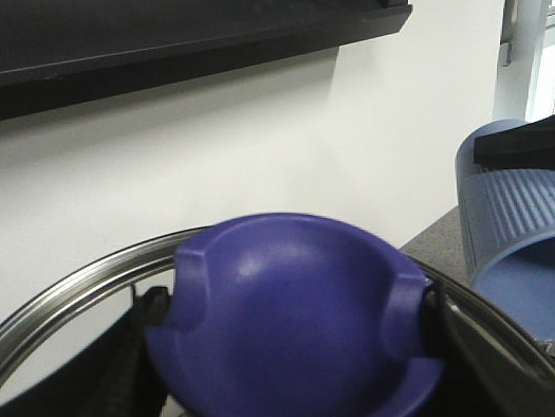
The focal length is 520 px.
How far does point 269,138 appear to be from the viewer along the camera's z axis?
453 mm

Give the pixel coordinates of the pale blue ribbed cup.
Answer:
(542, 243)

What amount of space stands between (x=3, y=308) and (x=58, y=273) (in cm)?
3.6

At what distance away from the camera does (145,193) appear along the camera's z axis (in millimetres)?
375

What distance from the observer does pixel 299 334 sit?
0.122 m

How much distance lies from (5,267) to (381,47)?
1.313 feet

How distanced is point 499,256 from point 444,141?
0.511 metres

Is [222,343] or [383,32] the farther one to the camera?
[383,32]

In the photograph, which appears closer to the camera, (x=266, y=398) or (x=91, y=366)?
(x=91, y=366)

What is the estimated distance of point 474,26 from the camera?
0.672m

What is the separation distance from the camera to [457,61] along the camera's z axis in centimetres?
66.6

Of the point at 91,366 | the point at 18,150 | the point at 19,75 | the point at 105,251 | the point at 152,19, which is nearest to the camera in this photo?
the point at 91,366

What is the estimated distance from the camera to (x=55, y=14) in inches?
9.80

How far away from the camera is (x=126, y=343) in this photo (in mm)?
98

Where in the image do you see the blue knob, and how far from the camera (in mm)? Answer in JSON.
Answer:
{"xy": [294, 343], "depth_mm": 120}

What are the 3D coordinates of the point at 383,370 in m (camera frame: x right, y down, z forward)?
(0.023, 0.034, 0.113)

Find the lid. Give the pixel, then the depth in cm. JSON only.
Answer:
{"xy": [52, 301], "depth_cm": 16.5}

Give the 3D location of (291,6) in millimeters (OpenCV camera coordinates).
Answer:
(9, -139, 354)

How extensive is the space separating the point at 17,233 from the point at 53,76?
117 mm

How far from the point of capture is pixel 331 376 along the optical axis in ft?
0.374
